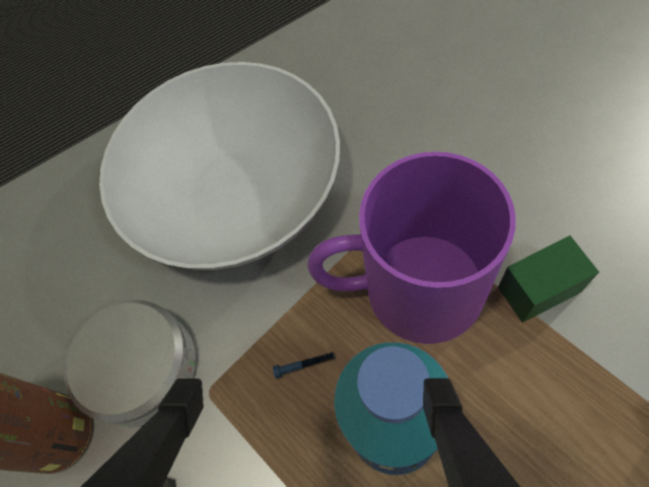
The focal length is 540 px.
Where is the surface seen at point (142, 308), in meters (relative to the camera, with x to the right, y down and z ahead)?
(-0.130, 0.047, 0.384)

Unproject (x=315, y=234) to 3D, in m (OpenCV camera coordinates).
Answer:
(-0.007, -0.007, 0.433)

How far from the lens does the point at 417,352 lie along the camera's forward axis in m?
0.268

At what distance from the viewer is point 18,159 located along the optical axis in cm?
155.7

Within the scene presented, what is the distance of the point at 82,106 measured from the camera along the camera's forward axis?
5.309 ft

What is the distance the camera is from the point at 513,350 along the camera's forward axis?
0.375 m

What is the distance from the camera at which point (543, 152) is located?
44.1cm

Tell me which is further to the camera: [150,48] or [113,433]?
[150,48]

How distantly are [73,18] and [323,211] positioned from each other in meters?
1.744

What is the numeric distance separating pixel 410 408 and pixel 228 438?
0.640 ft

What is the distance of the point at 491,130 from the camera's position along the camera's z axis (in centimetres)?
45.6

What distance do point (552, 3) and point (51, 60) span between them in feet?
5.462

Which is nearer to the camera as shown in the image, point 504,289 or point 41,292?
point 504,289

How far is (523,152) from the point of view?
443mm

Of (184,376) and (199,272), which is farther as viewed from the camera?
(199,272)

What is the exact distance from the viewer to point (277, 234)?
0.420m

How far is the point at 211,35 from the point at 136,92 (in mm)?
298
